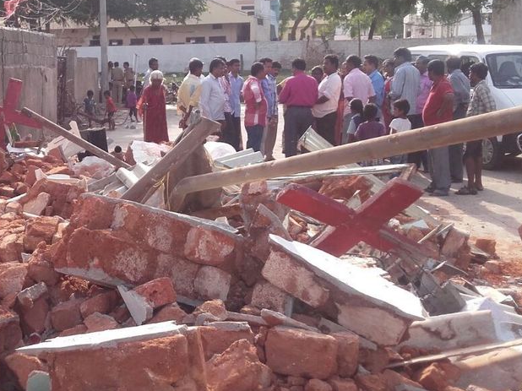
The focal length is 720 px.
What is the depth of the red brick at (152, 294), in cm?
343.2
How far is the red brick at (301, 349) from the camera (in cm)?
298.0
